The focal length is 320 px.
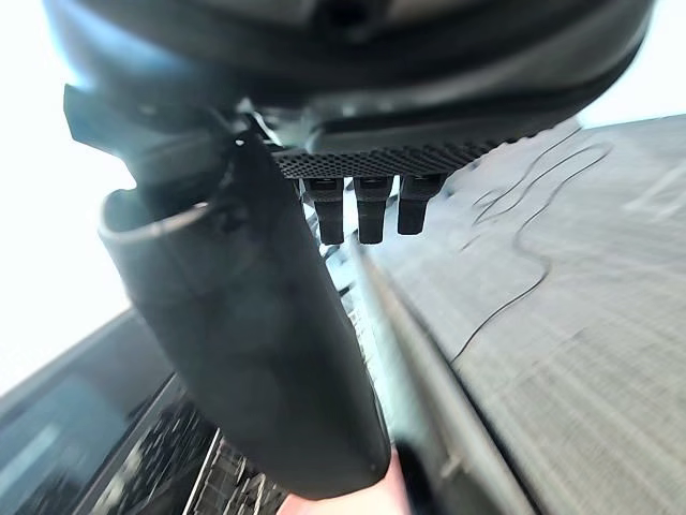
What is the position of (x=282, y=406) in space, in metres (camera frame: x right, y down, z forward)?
(-0.013, 0.029, 0.066)

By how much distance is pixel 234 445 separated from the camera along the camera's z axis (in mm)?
68

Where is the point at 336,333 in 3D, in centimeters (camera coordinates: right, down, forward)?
(-0.3, 1.5, 7.0)

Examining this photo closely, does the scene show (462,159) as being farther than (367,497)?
No

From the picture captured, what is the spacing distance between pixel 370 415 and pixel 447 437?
128 mm

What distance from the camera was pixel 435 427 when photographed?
18.5 centimetres

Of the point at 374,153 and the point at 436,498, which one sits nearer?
the point at 374,153

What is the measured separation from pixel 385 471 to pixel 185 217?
0.09 m

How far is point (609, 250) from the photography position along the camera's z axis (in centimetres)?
88.8

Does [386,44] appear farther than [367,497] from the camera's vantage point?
No

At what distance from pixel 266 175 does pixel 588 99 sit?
0.183 feet

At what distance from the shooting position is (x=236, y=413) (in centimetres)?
6.4

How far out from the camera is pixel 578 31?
0.04m

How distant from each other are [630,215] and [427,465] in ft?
3.70

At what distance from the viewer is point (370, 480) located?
0.289 ft

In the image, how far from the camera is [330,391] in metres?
0.07

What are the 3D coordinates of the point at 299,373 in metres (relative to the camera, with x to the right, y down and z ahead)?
(-0.010, 0.022, 0.065)

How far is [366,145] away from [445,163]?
0.02 m

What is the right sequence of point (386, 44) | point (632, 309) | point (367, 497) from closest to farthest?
1. point (386, 44)
2. point (367, 497)
3. point (632, 309)

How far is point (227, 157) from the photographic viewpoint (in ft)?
0.17

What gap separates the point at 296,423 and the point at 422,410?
6.07 inches

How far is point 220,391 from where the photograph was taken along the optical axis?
2.42 inches

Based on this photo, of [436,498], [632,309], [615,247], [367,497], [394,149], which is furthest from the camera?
[615,247]
